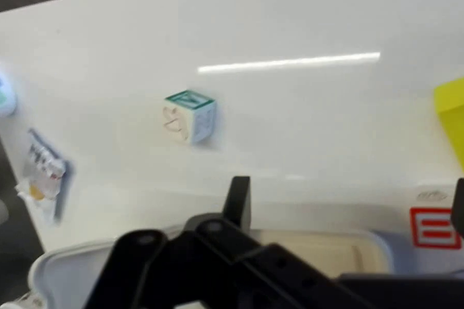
If the small packet at pixel x=44, y=169 and the white cube at pixel x=188, y=108 were packed in a box in reverse order from how the photo shows them, which side would the white cube at pixel x=188, y=108 be on, left or right? left
Pushing the white cube at pixel x=188, y=108 over toward the small packet at pixel x=44, y=169: right or left, camera view? left
For the small packet at pixel x=44, y=169 and the white cube at pixel x=188, y=108 to be equally far from the camera by moving only the small packet at pixel x=44, y=169, should the small packet at pixel x=44, y=169 go toward the camera or away from the camera? toward the camera
